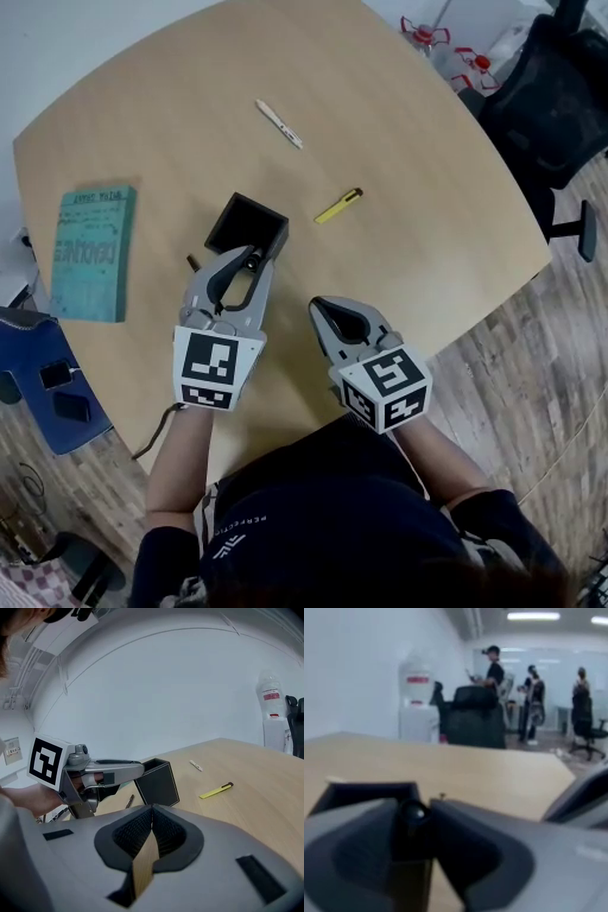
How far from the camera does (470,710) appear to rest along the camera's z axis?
48.67 inches

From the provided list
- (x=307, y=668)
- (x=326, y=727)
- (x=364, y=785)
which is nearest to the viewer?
(x=364, y=785)

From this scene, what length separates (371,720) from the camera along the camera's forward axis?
1044 millimetres

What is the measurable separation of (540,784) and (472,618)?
13.259 ft

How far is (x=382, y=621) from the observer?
893 mm

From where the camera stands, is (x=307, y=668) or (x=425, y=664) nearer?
(x=307, y=668)

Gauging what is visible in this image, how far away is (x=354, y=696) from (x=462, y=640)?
4447 millimetres

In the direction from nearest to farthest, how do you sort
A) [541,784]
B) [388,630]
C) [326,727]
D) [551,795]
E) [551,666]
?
[551,795] < [541,784] < [326,727] < [388,630] < [551,666]

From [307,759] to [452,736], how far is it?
2.985 feet

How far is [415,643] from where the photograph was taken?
57.83 inches

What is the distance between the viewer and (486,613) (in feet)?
12.445

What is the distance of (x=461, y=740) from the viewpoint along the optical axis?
1.217m

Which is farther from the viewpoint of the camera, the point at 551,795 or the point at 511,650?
the point at 511,650

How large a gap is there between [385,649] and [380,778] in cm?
111.1

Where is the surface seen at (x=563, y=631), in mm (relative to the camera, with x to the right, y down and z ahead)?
(3121, -3161, 3677)

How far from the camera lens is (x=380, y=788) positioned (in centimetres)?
16.3

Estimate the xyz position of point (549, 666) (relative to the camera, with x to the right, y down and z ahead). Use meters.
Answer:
(2.612, -2.291, 4.093)

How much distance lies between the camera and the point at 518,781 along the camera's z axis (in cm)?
44.1

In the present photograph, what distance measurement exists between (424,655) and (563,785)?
4.415ft

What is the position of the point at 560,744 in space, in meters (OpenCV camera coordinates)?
(2.156, -0.229, 3.489)

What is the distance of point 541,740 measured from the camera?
3800mm

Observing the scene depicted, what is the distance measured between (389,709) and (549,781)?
1.172 m

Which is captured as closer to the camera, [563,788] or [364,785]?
[364,785]
